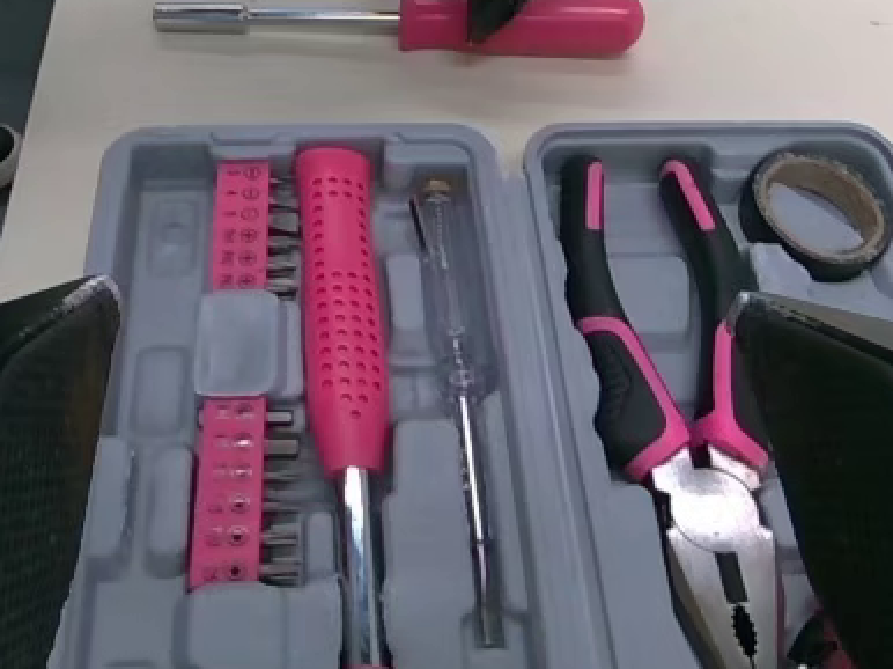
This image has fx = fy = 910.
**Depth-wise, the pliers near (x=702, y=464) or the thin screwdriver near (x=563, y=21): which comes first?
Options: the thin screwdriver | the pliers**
the pliers

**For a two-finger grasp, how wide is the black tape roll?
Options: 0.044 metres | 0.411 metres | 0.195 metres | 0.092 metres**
0.044 metres

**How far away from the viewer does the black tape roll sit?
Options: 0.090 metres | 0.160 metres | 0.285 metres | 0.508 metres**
0.285 metres

